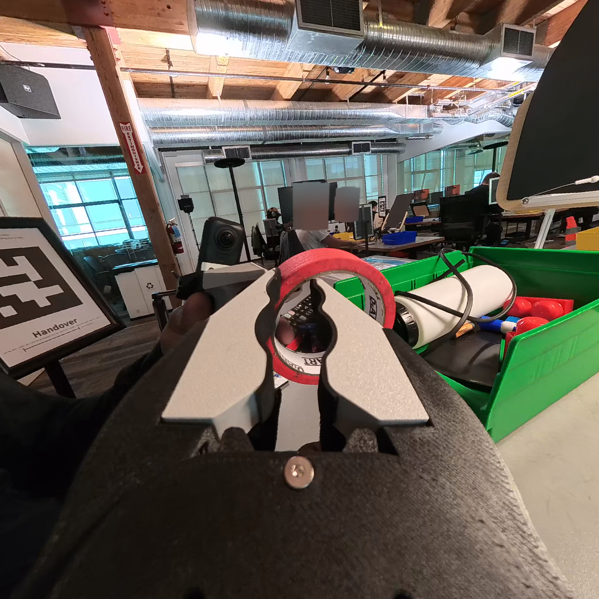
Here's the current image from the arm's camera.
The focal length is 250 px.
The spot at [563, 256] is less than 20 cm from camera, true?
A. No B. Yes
A
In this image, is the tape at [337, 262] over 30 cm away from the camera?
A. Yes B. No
B
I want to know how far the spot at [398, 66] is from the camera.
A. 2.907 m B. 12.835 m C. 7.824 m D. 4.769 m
A
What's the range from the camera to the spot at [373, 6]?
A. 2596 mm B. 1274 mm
A
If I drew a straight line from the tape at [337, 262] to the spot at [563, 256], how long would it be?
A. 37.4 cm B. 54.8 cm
A
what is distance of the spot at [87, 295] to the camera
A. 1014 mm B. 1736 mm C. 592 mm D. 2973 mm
C
